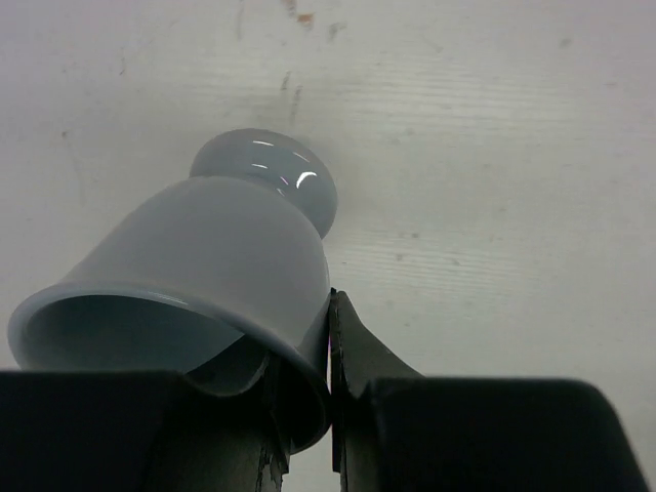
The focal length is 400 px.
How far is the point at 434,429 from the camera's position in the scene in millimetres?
34

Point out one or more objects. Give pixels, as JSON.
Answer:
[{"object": "grey-white footed cup", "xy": [227, 251]}]

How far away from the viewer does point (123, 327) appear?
13.3 centimetres

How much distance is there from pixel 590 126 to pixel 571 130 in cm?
1.1

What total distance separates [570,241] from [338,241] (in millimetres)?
139

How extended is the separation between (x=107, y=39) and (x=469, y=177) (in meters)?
0.206

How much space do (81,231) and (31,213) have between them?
0.096ft

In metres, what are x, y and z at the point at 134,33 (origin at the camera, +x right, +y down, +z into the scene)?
(-0.102, -0.110, 0.201)

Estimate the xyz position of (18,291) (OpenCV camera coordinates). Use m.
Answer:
(-0.195, 0.026, 0.244)

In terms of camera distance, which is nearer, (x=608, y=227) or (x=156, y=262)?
(x=156, y=262)

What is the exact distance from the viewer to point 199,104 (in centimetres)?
21.2

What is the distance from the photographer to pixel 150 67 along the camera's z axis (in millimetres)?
206

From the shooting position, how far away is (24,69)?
0.206 meters

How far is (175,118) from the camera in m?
0.214

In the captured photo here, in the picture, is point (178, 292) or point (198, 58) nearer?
point (178, 292)

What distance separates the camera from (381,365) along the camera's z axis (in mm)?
81

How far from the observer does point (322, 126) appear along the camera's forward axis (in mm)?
216
